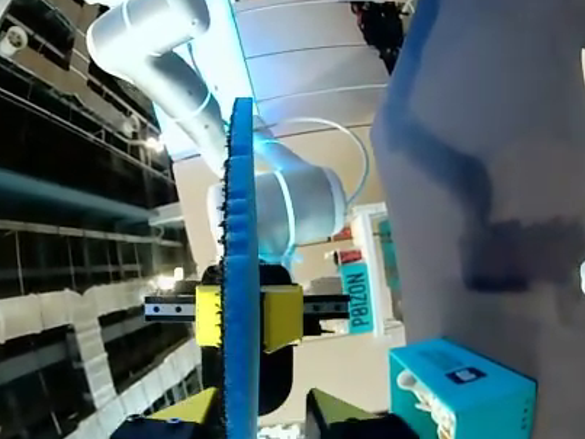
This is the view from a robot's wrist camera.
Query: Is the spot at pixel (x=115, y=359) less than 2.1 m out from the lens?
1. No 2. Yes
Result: 1.
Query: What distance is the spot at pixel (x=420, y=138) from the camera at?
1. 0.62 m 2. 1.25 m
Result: 1.
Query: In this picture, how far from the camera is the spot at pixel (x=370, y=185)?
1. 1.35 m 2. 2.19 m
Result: 2.
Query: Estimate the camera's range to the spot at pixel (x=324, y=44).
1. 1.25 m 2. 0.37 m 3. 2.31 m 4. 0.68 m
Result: 3.
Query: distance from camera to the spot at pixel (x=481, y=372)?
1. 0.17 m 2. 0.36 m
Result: 2.
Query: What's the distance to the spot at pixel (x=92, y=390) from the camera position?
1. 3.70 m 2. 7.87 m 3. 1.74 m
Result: 1.
